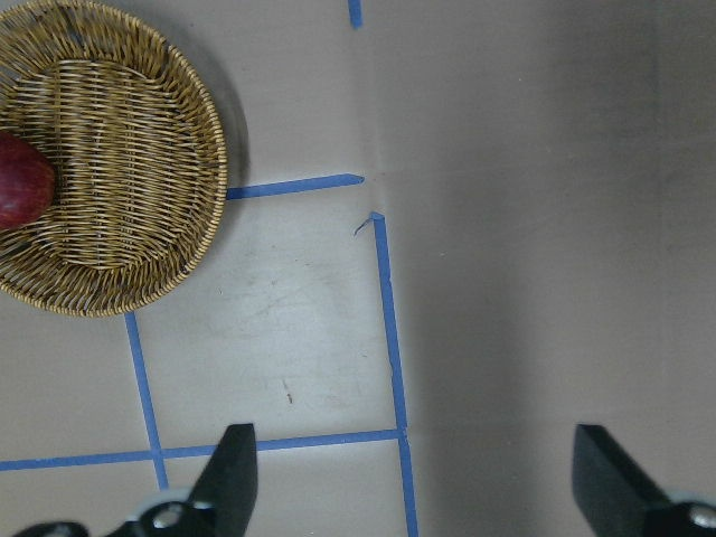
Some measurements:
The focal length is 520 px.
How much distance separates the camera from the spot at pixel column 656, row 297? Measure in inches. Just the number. 17.6
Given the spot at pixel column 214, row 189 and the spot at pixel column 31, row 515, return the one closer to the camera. spot at pixel column 214, row 189
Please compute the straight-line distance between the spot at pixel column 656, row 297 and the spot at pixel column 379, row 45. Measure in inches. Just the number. 12.4
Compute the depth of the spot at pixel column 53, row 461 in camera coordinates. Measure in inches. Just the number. 19.8
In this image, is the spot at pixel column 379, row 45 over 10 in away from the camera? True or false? True.
